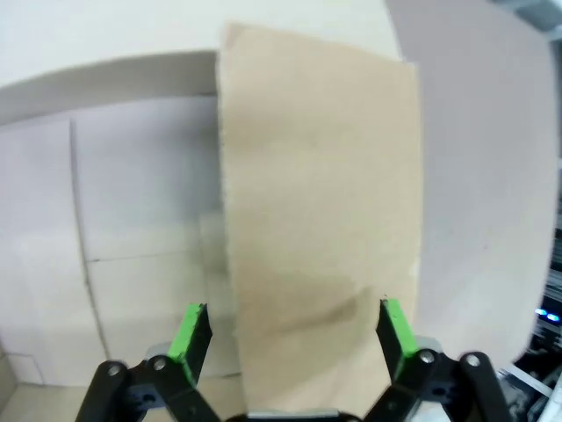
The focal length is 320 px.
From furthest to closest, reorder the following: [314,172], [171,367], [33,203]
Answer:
[33,203]
[314,172]
[171,367]

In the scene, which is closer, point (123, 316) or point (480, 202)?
point (123, 316)

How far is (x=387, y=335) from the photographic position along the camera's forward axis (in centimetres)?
11.8

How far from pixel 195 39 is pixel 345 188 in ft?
0.331

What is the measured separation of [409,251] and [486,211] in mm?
241

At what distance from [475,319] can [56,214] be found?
19.64 inches

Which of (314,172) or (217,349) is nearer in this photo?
(314,172)

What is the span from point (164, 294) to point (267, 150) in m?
0.183

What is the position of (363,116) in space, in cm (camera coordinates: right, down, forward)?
(3.8, -4.8, 14.0)

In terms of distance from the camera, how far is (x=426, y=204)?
0.305 m

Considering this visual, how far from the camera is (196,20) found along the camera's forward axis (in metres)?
0.129

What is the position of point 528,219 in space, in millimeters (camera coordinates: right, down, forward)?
(366, 1, 370)

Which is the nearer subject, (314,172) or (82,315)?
(314,172)

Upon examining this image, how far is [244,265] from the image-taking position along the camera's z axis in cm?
11.8

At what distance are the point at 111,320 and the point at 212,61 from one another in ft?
0.726

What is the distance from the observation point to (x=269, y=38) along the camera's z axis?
0.357 feet

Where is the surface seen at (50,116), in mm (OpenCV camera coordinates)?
(-183, -81, 195)

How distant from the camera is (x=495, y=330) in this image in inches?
15.49

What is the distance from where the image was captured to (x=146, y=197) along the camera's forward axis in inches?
9.07

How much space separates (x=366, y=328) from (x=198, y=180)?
16.2 centimetres

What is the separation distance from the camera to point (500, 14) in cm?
29.7

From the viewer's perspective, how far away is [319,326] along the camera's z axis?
5.63 inches

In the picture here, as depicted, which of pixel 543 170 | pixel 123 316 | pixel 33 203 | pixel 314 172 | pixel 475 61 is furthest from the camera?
pixel 543 170
